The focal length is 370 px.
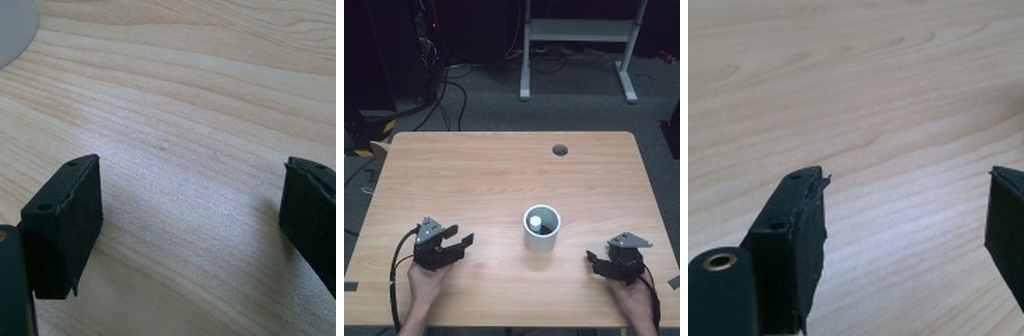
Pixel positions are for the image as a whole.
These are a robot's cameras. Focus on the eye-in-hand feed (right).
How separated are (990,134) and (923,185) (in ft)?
0.232

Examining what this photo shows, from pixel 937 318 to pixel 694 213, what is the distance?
0.117m

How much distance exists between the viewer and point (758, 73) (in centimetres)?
24.7

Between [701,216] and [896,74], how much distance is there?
0.166 metres

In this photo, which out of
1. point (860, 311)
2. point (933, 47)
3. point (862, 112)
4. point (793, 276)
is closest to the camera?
point (793, 276)

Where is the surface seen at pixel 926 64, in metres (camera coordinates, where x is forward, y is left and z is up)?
(0.285, -0.055, 0.079)

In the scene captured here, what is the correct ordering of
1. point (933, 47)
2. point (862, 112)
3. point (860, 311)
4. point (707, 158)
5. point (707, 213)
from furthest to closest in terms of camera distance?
point (933, 47), point (862, 112), point (707, 158), point (707, 213), point (860, 311)

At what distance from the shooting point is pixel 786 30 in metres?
0.287

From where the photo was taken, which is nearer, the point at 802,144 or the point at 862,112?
the point at 802,144

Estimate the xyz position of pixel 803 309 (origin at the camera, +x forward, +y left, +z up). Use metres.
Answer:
(0.078, 0.011, -0.030)

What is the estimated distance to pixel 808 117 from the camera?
0.738 ft

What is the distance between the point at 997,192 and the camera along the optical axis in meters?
0.095

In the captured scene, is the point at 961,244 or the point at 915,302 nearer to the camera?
the point at 915,302

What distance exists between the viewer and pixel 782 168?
195mm

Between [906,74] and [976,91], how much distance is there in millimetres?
53

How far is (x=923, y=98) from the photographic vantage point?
0.833ft

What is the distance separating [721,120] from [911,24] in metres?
0.194

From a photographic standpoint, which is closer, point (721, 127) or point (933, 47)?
point (721, 127)

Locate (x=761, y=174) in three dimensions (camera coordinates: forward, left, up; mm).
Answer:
(191, 48, -3)

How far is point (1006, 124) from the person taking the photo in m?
0.249

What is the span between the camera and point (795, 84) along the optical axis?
244 mm

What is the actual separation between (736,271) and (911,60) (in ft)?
0.815

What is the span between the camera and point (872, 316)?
15.0cm
